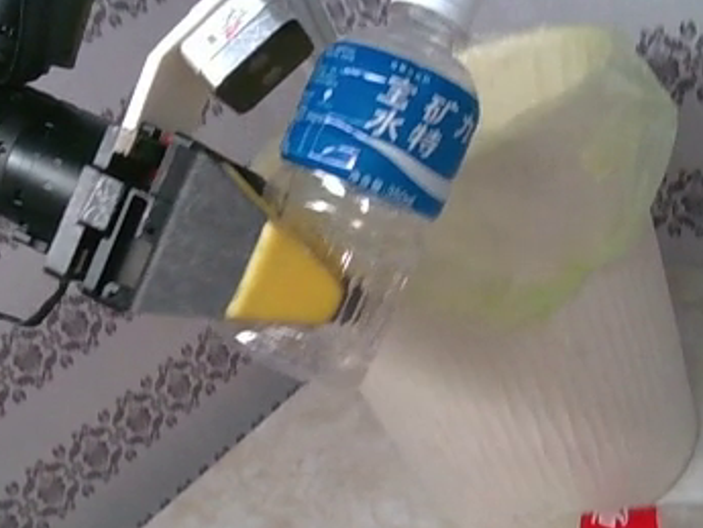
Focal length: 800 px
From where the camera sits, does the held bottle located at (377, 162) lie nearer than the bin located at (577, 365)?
Yep
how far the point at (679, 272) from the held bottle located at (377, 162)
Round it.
The point at (679, 272) and the held bottle located at (377, 162) sit about 61 cm from each other.
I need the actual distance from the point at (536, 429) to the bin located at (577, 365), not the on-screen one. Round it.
The actual distance between the point at (536, 429) and the bin located at (577, 365) is close to 5 cm.
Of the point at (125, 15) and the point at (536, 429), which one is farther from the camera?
Of the point at (536, 429) and the point at (125, 15), the one with the larger depth is the point at (125, 15).
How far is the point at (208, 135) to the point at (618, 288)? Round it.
The point at (208, 135) and the point at (618, 288) sit about 54 cm from each other.
